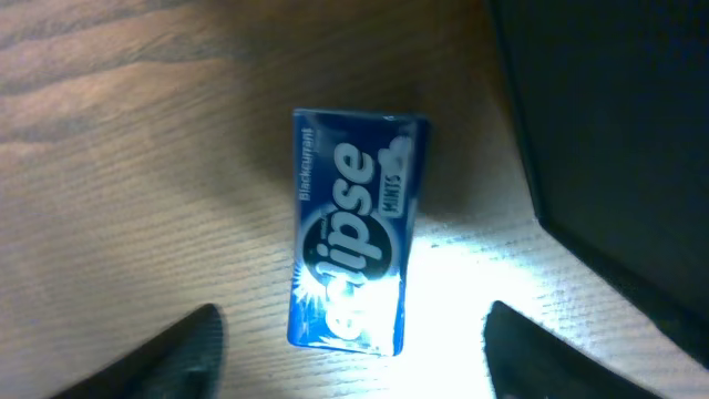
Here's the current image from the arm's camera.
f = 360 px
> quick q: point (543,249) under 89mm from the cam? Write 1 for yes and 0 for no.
0
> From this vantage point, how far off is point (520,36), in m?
~0.108m
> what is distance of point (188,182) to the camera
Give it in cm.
~13.5cm
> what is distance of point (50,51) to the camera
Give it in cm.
~13.1cm
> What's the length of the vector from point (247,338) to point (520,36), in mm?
~148mm
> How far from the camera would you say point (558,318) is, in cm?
~12.7cm
